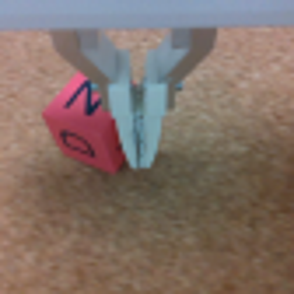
What's the actual width across the pink block @ x=78, y=124? A rough figure will do. -> 5 centimeters wide.
Depth of the pink block @ x=78, y=124 from the viewer? A rough figure will do. -> The depth is 17 centimeters.
